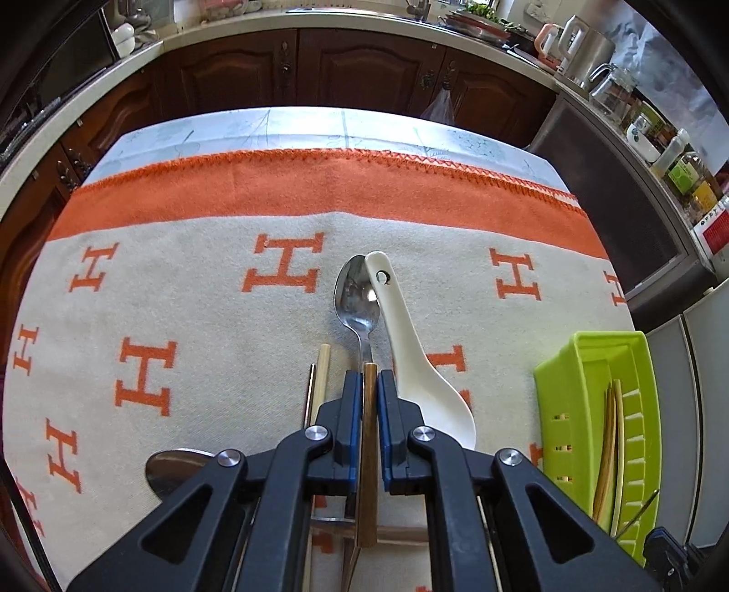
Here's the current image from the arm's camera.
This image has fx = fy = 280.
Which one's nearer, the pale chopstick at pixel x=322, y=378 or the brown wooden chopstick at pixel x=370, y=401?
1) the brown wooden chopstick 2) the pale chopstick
1
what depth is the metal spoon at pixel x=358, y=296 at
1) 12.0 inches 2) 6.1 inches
2
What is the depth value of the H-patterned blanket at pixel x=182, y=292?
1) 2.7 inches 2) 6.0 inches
2
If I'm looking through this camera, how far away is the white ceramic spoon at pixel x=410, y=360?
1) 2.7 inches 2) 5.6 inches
2
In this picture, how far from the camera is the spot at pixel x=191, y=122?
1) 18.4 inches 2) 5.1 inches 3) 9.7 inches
3
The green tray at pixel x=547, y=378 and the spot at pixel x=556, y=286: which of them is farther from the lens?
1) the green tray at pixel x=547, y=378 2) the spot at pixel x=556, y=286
2
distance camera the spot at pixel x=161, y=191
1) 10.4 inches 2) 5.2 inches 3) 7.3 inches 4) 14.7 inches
3
